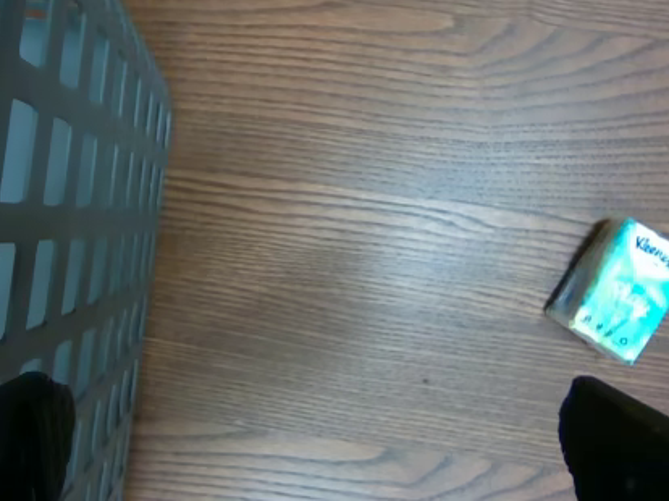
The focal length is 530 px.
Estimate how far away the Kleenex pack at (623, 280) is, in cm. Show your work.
Physical size ≈ 7.7 cm
Edges: (584, 340), (656, 232)
Size in pixels = sqrt((656 - 584)^2 + (340 - 232)^2) = 130 px
Depth = focal length * physical size / size in pixels = 530 * 7.7 / 130 = 31.4 cm
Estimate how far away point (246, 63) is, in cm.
34.5
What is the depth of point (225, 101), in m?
0.345
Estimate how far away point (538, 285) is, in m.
0.336
